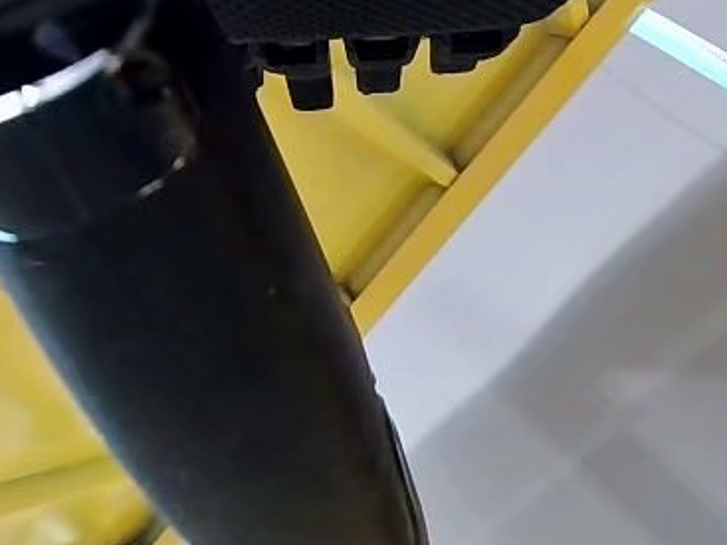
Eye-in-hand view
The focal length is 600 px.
So how far away from us is the surface at (644, 399) in this picture? Answer in cm. Answer: 67.4
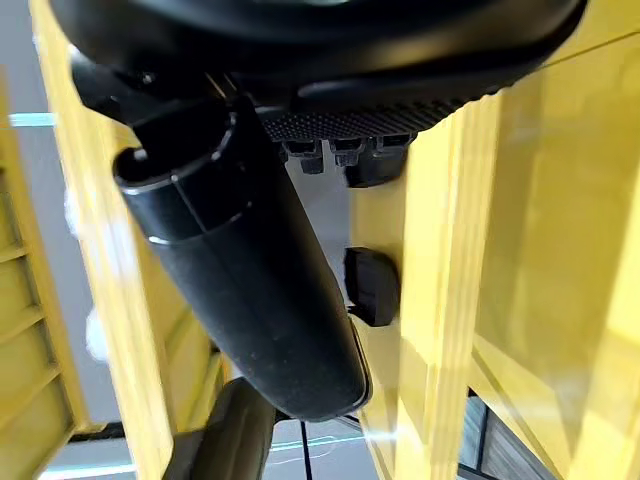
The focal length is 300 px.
So how far away from us is the surface at (218, 332) in this picture? Answer in cm. Answer: 6.4
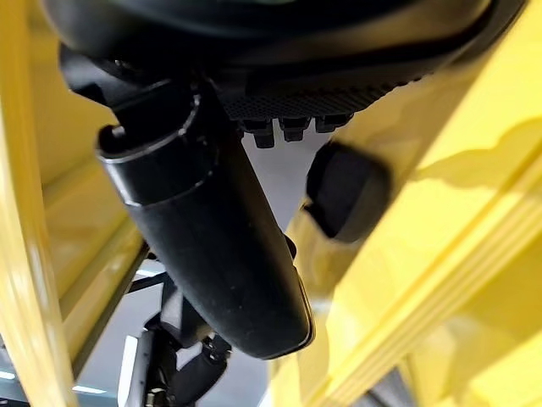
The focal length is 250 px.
So how far away from us is the surface at (209, 260) in this picture? Answer in cm. Answer: 6.2
